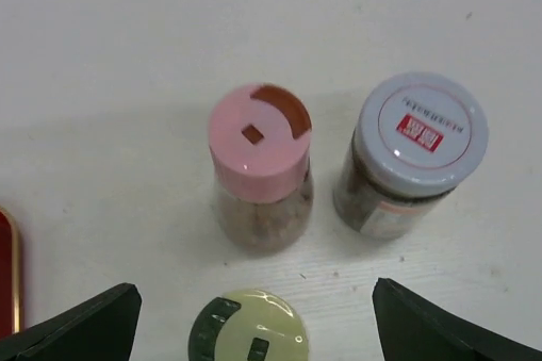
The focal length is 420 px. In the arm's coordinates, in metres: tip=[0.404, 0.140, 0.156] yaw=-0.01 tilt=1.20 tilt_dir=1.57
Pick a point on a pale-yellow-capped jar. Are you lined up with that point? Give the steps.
Pale-yellow-capped jar: pixel (248, 348)
Spot straight below the gripper: (258, 299)
Offset right in the picture ≈ -0.004 m
Offset up in the picture ≈ -0.018 m
Picture right, in the arm's axes = (cos(yaw), sin(yaw)) = (cos(-0.01), sin(-0.01)) = (1.000, -0.010)
Picture up, in the arm's axes = (-sin(yaw), cos(yaw)) = (0.010, 1.000)
Move = offset right × picture right + offset up × picture up = -0.004 × (1.000, -0.010) + (-0.018) × (0.010, 1.000) = (-0.004, -0.018) m
Goal = tip + move = (0.404, 0.140) + (-0.004, -0.018) = (0.400, 0.122) m
Distance to move = √((-0.004)² + (-0.018)²) = 0.018 m
Lined up (within 0.02 m)? 0.018 < 0.02, so yes
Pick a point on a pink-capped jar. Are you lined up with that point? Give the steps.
Pink-capped jar: pixel (259, 137)
Spot straight below the gripper: (258, 299)
Offset right in the picture ≈ 0.001 m
Offset up in the picture ≈ 0.071 m
Picture right, in the arm's axes = (cos(yaw), sin(yaw)) = (cos(-0.01), sin(-0.01)) = (1.000, -0.010)
Picture up, in the arm's axes = (-sin(yaw), cos(yaw)) = (0.010, 1.000)
Move = offset right × picture right + offset up × picture up = 0.001 × (1.000, -0.010) + 0.071 × (0.010, 1.000) = (0.002, 0.071) m
Goal = tip + move = (0.404, 0.140) + (0.002, 0.071) = (0.406, 0.211) m
Distance to move = √(0.002² + 0.071²) = 0.071 m
Lined up (within 0.02 m)? 0.071 ≥ 0.02, so no
